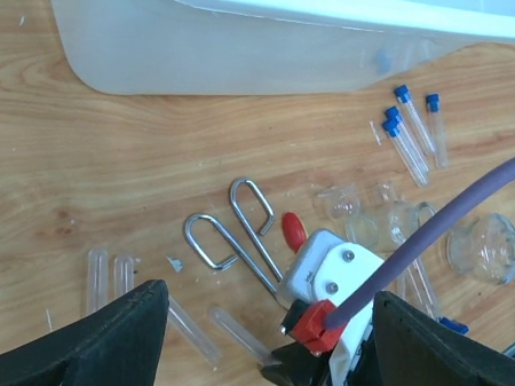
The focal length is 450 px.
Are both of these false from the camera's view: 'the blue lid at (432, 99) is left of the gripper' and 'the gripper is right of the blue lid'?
Yes

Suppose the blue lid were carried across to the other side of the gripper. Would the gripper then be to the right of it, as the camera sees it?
Yes

